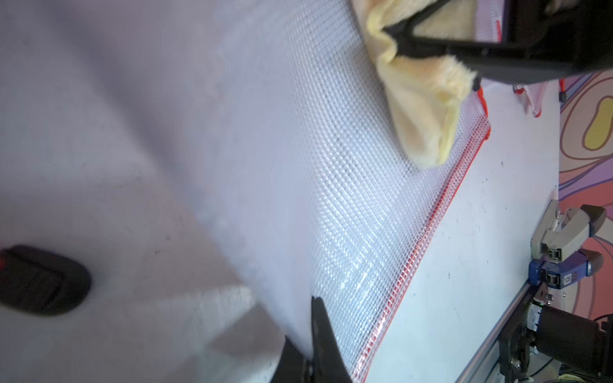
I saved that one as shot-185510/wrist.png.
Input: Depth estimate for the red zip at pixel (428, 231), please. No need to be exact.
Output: 17 centimetres
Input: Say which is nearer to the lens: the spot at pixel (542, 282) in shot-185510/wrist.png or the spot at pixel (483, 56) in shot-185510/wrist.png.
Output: The spot at pixel (483, 56) in shot-185510/wrist.png
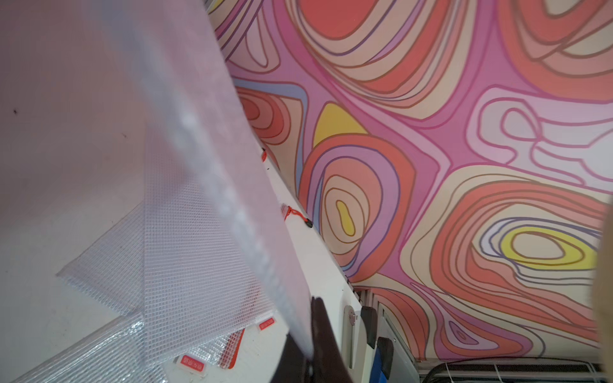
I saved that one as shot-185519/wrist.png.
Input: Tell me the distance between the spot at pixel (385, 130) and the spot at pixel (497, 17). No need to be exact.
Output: 20 centimetres
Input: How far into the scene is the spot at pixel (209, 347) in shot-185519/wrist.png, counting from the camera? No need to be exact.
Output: 23 centimetres
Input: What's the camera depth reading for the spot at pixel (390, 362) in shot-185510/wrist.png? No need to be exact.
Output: 15 centimetres
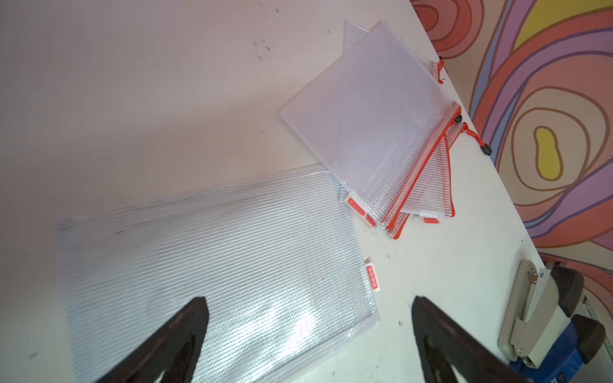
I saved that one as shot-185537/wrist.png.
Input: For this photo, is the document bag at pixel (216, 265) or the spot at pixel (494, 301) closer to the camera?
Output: The document bag at pixel (216, 265)
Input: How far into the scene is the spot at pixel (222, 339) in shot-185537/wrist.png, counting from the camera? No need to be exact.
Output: 18 centimetres
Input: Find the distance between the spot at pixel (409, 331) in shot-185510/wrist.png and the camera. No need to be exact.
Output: 16 centimetres
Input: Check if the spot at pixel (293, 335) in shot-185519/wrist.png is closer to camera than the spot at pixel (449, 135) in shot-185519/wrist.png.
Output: Yes
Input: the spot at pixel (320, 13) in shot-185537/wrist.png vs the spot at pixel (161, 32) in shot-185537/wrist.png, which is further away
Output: The spot at pixel (320, 13) in shot-185537/wrist.png
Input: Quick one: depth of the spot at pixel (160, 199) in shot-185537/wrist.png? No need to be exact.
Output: 18 centimetres
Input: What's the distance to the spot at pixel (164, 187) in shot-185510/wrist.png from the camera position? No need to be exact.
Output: 7 centimetres
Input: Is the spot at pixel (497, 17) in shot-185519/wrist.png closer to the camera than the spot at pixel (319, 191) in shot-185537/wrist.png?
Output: No
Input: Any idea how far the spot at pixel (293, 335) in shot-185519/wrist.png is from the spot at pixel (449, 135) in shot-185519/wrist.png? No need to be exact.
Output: 42 centimetres
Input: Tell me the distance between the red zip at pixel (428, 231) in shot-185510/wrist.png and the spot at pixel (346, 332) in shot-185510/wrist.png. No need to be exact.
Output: 10 centimetres
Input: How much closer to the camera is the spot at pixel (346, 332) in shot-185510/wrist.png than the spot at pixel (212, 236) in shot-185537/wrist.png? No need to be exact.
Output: 7 centimetres
